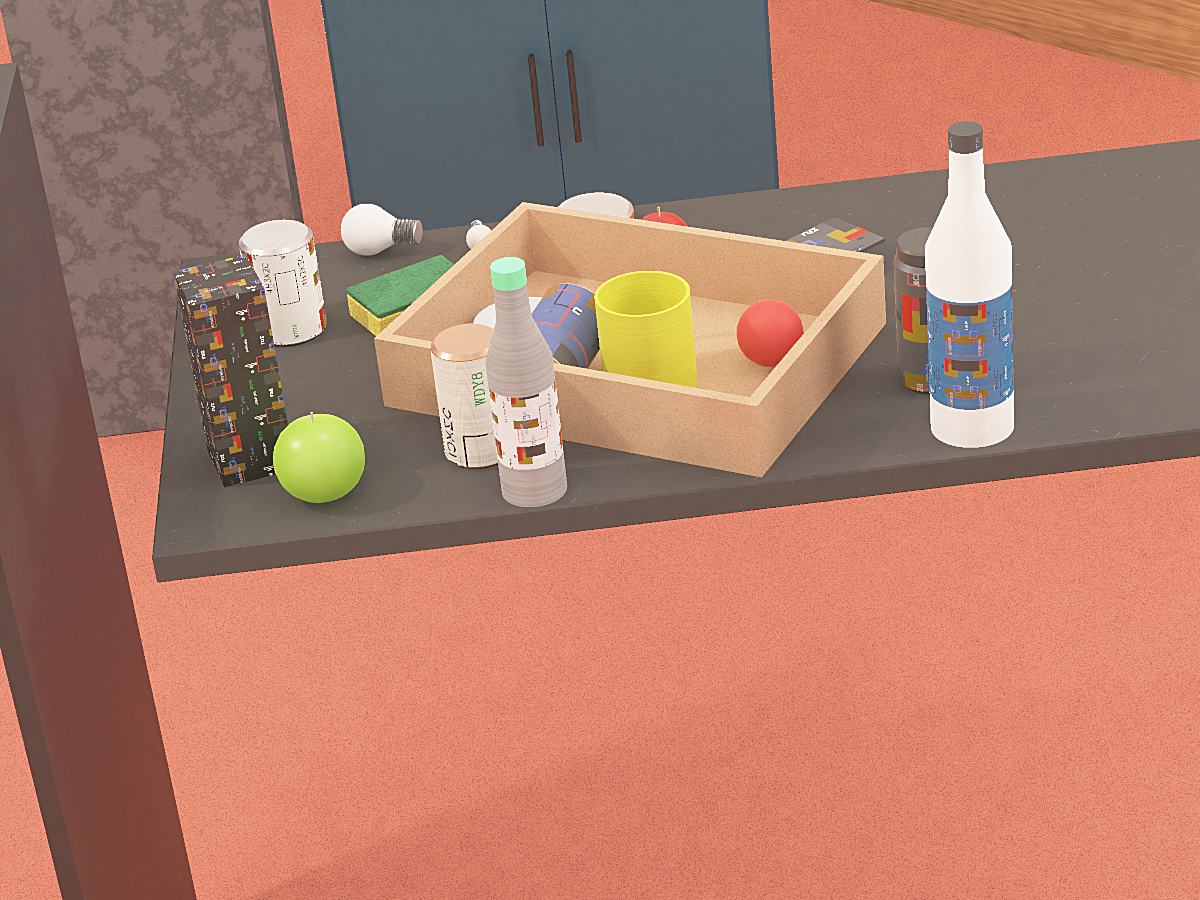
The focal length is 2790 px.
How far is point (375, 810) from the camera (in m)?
3.658
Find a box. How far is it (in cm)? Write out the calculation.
Location: (233, 366)
Endpoints: (215, 262), (256, 478)
Span in the image = sqrt((256 - 215)^2 + (478 - 262)^2) = 220 px
Real span: about 20.6 cm
Depth = focal length * real span / span in the image = 2790 * 20.6 / 220 = 261.2 cm
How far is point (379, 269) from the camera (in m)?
2.946
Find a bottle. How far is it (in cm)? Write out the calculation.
Location: (523, 395)
Endpoints: (488, 386), (554, 377)
Span in the image = sqrt((554 - 488)^2 + (386 - 377)^2) = 67 px
Real span: about 5.9 cm
Depth = focal length * real span / span in the image = 2790 * 5.9 / 67 = 245.7 cm
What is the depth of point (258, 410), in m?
2.569
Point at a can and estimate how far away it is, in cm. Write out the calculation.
Location: (464, 395)
Endpoints: (461, 324), (465, 467)
Span in the image = sqrt((465 - 461)^2 + (467 - 324)^2) = 143 px
Real span: about 13.2 cm
Depth = focal length * real span / span in the image = 2790 * 13.2 / 143 = 257.5 cm
